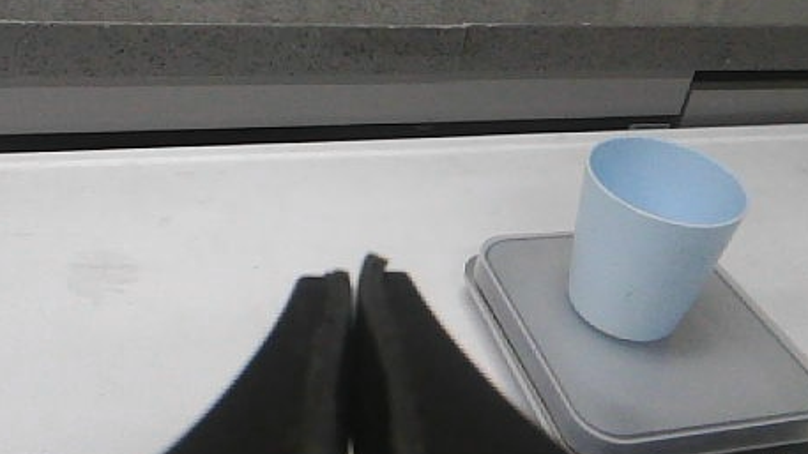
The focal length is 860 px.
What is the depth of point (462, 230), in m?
0.568
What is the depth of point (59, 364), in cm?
42.9
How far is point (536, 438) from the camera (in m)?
0.076
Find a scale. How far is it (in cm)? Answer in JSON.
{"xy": [706, 417], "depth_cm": 40.1}
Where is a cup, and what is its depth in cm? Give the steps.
Location: (697, 200)
Edge pixels: (620, 338), (678, 145)
Size in the image = √((678 - 620)² + (338 - 145)²) = 202 px
Actual size ≈ 10.2 cm
Distance from the camera = focal length · actual size / size in the image = 860 · 10.2 / 202 = 43.4 cm
